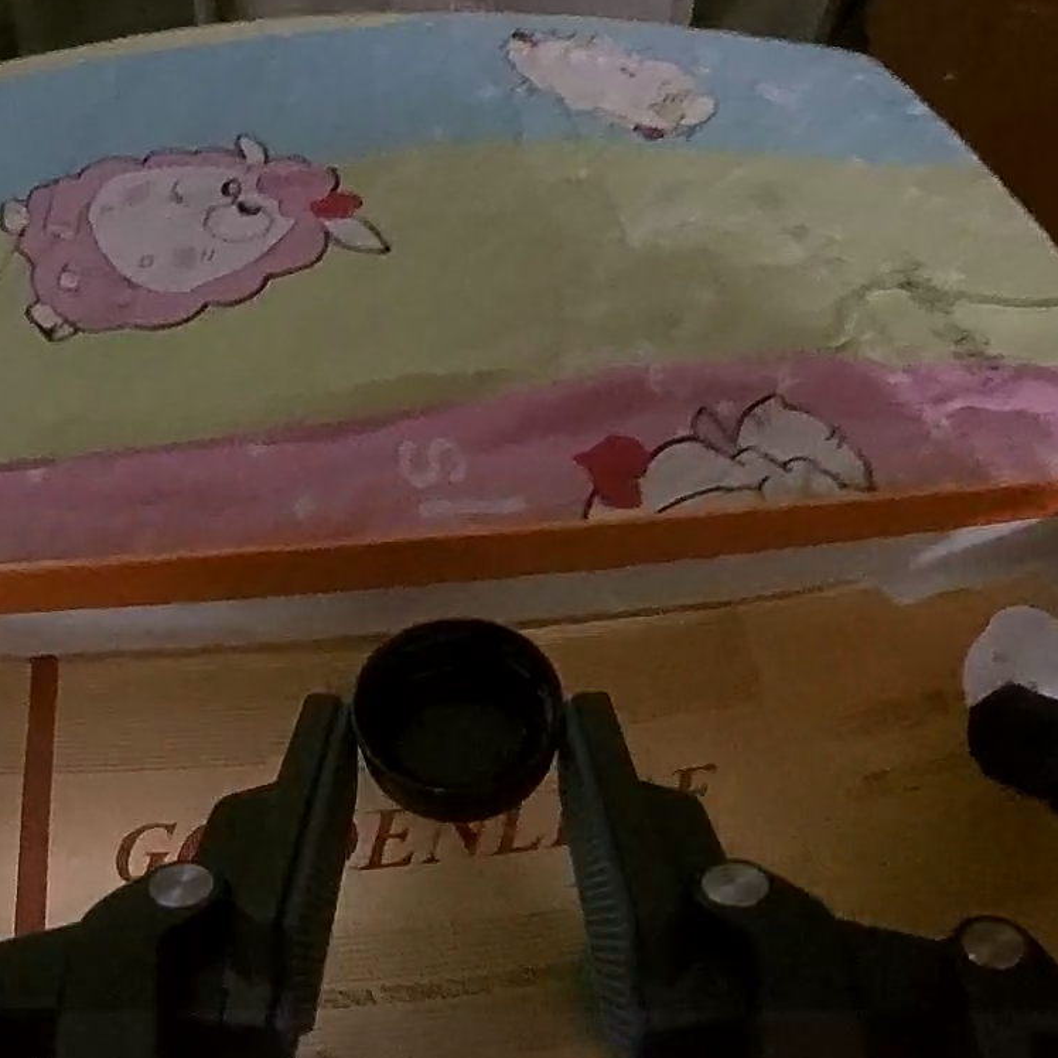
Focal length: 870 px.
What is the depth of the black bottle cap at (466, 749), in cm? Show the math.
True size ~ 3.1 cm
Endpoints: (441, 619), (481, 822)
Size in pixels = sqrt((481 - 441)**2 + (822 - 619)**2) = 207 px
Depth = focal length * true size / size in pixels = 870 * 3.1 / 207 = 13.0 cm
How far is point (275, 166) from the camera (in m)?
0.287
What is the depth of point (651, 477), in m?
0.206
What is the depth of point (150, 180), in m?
0.280
